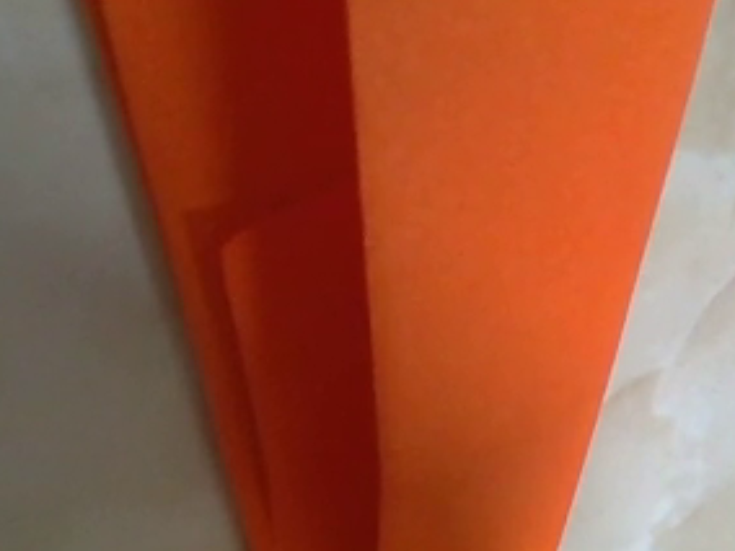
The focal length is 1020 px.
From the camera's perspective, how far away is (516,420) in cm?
8.1

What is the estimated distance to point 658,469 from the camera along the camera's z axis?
0.339 ft

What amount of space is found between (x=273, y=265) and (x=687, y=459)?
2.41 inches

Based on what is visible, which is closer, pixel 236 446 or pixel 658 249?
pixel 236 446

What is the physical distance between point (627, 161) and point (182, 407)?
0.128ft

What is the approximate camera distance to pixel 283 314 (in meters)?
0.066

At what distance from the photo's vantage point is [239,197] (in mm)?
62

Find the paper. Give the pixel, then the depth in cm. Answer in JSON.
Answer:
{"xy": [474, 159], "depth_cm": 7.0}

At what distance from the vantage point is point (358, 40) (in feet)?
0.203

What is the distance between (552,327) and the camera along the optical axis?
0.080 meters

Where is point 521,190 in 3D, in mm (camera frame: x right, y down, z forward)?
(11, -6, 73)

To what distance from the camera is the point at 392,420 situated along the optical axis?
73 mm

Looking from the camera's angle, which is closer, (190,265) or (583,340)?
(190,265)

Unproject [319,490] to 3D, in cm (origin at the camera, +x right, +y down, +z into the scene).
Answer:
(-0.3, 1.5, 7.2)

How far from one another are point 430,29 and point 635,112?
0.072ft

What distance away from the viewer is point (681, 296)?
0.096 m
